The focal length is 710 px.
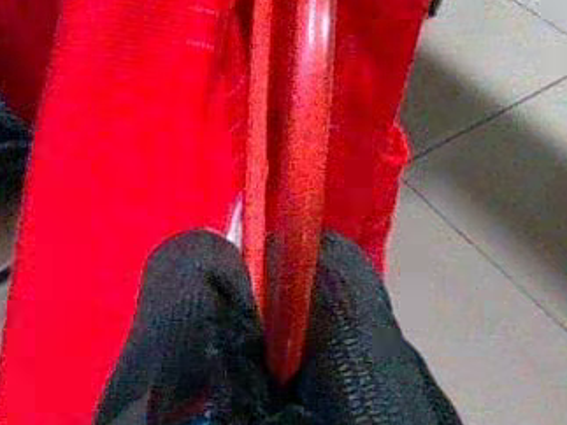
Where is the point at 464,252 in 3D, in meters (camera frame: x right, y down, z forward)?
(0.260, 0.058, 1.053)

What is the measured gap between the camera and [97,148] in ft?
0.47

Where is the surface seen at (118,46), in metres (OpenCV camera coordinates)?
(-0.036, -0.036, 0.148)

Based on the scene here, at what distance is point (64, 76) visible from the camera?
14.4cm

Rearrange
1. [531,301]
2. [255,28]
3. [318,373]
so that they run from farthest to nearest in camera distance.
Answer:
[531,301]
[255,28]
[318,373]

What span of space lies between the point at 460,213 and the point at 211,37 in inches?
38.74

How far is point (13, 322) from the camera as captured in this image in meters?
0.12

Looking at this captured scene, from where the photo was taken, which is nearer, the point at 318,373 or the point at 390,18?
the point at 318,373

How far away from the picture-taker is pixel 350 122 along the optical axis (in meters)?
0.16

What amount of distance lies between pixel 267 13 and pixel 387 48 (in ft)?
0.10

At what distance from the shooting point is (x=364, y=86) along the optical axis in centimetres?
16.0

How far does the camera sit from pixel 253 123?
0.14 m

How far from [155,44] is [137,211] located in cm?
3.9

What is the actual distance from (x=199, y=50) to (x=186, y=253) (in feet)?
0.27

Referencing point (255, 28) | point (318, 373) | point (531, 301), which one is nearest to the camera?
point (318, 373)

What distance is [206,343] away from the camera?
0.207 ft

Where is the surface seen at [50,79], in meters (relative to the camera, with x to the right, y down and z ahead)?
(-0.050, -0.029, 0.145)

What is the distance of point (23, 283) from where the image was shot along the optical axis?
0.400 ft

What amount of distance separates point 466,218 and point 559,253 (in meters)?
0.14

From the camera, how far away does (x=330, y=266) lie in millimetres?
78
